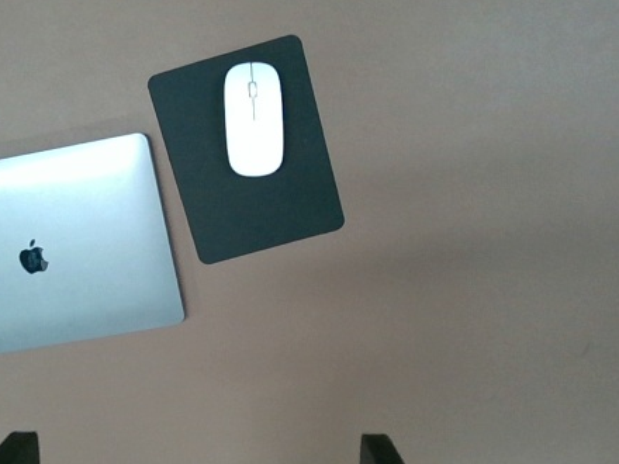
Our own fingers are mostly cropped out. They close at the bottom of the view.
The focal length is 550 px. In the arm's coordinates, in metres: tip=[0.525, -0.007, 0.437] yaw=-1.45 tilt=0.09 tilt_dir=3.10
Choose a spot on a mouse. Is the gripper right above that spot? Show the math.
Mouse: pixel (252, 92)
Spot straight below the gripper: (230, 240)
Error right in the picture ≈ 0.025 m
Error up in the picture ≈ 0.154 m
Picture right, in the arm's axes = (cos(yaw), sin(yaw)) = (cos(-1.45), sin(-1.45)) = (0.121, -0.993)
Picture up, in the arm's axes = (-sin(yaw), cos(yaw)) = (0.993, 0.121)
Move = error right × picture right + error up × picture up = 0.025 × (0.121, -0.993) + 0.154 × (0.993, 0.121) = (0.156, -0.006) m
Target = tip + move = (0.525, -0.007) + (0.156, -0.006) = (0.681, -0.013) m
Distance to move = √(0.156² + (-0.006)²) = 0.156 m
Lined up (within 0.02 m)? 0.156 ≥ 0.02, so no
